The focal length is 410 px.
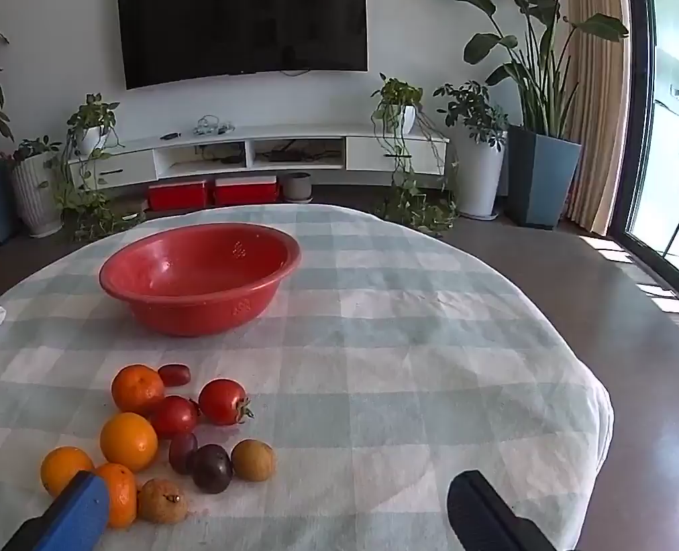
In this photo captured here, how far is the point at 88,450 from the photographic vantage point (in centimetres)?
23.0

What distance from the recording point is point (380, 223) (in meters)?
0.647

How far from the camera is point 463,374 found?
1.072 ft

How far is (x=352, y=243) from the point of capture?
56.9 cm

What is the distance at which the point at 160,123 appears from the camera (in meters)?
2.174

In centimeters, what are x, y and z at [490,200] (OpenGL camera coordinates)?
(85.0, 44.5, -219.9)

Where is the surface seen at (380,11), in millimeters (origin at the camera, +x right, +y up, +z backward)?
(284, 1513, -1979)

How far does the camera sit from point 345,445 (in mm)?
258

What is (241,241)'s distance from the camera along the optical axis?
46.3 cm

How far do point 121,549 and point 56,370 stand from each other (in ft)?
0.672

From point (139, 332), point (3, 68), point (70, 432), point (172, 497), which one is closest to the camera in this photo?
point (172, 497)

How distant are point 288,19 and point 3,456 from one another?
234.5cm

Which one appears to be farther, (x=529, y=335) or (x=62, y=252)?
(x=62, y=252)

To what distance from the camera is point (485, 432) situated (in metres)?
0.271

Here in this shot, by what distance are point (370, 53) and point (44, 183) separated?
1964 mm

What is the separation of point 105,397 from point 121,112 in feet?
7.799

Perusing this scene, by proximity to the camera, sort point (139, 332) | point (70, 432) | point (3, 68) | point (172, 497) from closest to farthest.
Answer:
point (172, 497), point (70, 432), point (139, 332), point (3, 68)

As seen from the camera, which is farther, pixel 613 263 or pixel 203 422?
pixel 613 263

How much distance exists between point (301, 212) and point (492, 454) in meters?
0.517

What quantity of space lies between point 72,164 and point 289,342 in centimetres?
219.5

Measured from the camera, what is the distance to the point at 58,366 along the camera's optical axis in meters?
0.307

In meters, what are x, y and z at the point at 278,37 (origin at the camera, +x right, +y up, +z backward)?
(-0.274, 1.346, -2.002)

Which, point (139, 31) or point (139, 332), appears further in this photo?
point (139, 31)
